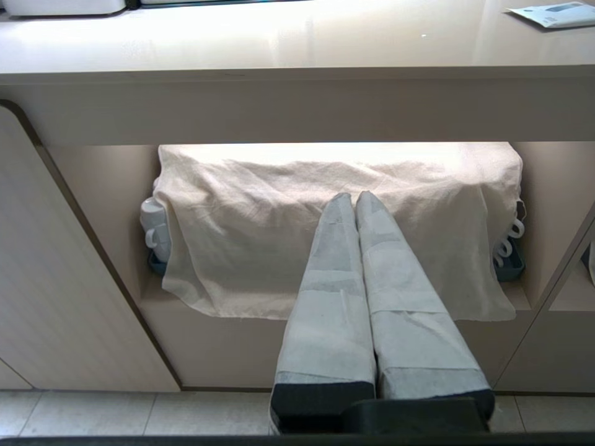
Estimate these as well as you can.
Question: Which one is closer up, the spot at pixel (150, 159) or the spot at pixel (559, 286)?
Answer: The spot at pixel (559, 286).

Question: Which one is closer up, the spot at pixel (144, 413) or the spot at pixel (575, 296)?
Answer: The spot at pixel (575, 296).

Question: Which one is closer up, the spot at pixel (579, 200) or the spot at pixel (472, 163)?
Answer: The spot at pixel (579, 200).

Question: What's the camera's distance to the spot at pixel (557, 126)? Round it. Say it as you would aloud.
Answer: Twenty inches.

